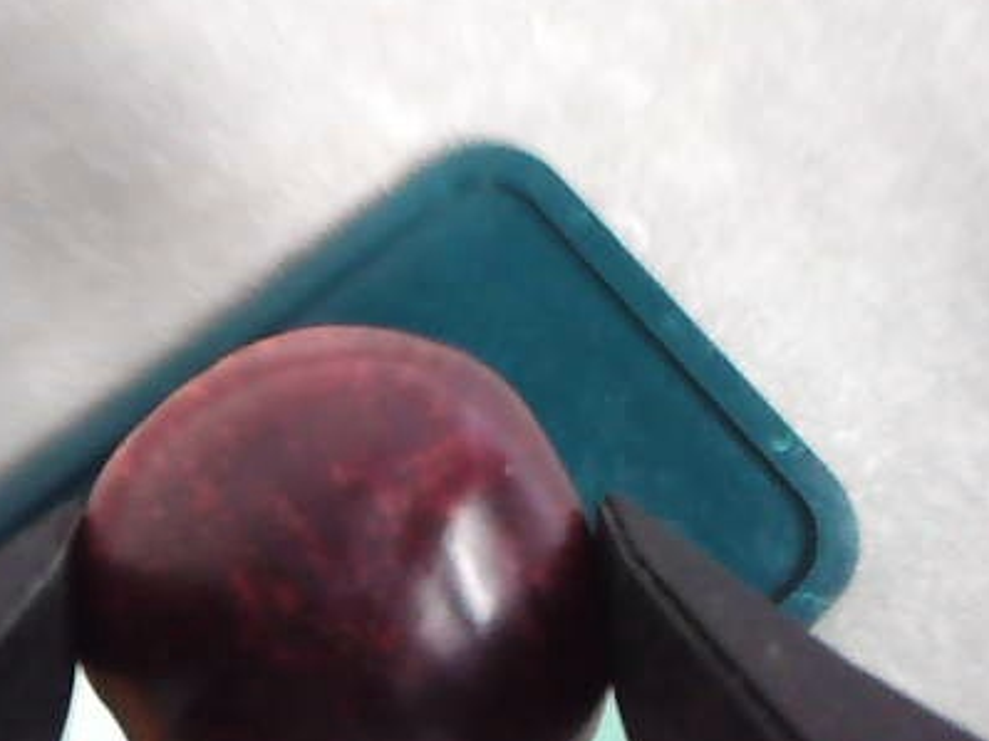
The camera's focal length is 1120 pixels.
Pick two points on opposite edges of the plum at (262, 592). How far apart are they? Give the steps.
Physical span ≈ 5.2 cm
Endpoints: (75, 592), (593, 592)
Span in the image = 593 − 75 = 518 px
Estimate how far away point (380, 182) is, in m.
0.336
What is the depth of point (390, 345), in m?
0.123
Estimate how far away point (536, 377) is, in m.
0.319
